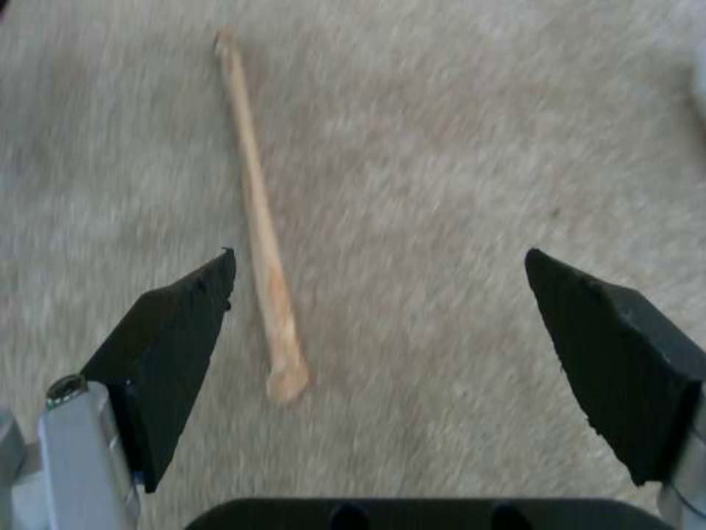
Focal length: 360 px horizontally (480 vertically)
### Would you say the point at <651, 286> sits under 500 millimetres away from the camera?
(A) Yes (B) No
(A)

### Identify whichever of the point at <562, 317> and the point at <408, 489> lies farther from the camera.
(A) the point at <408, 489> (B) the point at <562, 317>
(A)

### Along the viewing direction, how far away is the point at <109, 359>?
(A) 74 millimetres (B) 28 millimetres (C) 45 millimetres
(A)

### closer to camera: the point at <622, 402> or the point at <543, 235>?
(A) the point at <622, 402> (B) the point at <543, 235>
(A)

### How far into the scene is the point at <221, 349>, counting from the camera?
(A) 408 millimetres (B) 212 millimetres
(B)

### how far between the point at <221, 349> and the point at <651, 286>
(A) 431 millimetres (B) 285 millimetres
(B)

